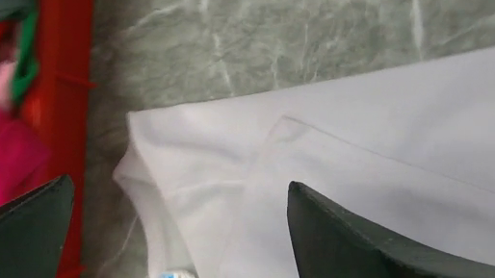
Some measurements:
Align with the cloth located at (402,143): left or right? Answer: right
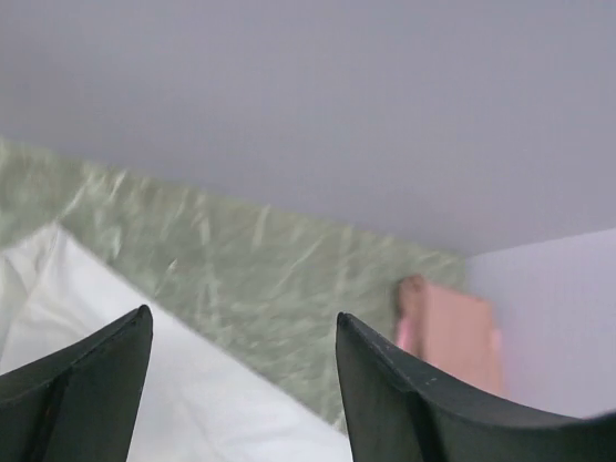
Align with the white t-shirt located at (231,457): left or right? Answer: left
